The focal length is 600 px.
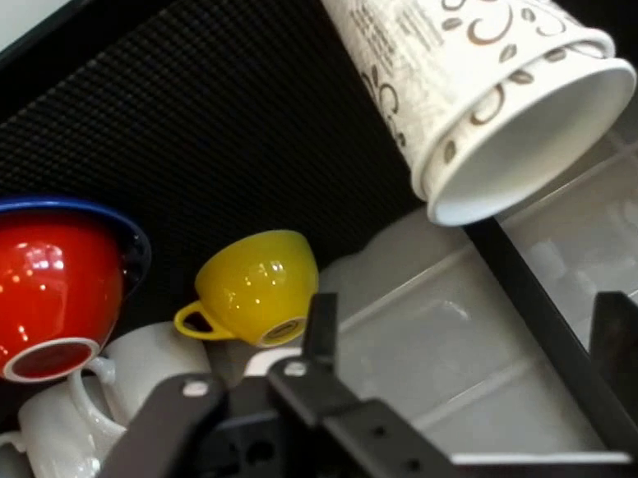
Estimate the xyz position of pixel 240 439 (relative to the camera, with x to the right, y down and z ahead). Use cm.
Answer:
(-1.5, 3.8, 11.4)

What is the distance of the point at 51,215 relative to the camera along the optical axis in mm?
308

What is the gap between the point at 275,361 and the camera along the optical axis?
12.5 cm

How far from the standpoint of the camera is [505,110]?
202 mm

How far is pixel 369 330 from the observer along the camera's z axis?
0.520 metres

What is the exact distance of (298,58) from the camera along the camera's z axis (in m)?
0.316

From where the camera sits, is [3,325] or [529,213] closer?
[3,325]

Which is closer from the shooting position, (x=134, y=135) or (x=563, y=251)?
(x=134, y=135)

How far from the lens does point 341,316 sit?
1.752ft

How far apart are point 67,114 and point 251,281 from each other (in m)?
0.195

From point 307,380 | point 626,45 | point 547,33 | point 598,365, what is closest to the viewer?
point 307,380

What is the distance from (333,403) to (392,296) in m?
0.423

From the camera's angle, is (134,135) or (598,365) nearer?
(598,365)

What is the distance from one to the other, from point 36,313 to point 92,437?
0.225 meters

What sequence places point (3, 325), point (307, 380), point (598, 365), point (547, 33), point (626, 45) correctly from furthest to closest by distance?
point (626, 45)
point (3, 325)
point (547, 33)
point (598, 365)
point (307, 380)

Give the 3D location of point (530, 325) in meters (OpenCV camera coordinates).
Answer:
(0.165, 0.068, 0.459)

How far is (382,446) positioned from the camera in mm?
89

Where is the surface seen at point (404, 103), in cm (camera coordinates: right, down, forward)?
(3.3, -5.1, 22.8)

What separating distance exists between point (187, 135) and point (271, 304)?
0.159m

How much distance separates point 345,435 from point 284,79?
26.0 centimetres

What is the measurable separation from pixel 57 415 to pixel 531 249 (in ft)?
1.333

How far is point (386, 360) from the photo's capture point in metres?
0.506

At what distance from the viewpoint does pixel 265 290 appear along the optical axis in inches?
17.52
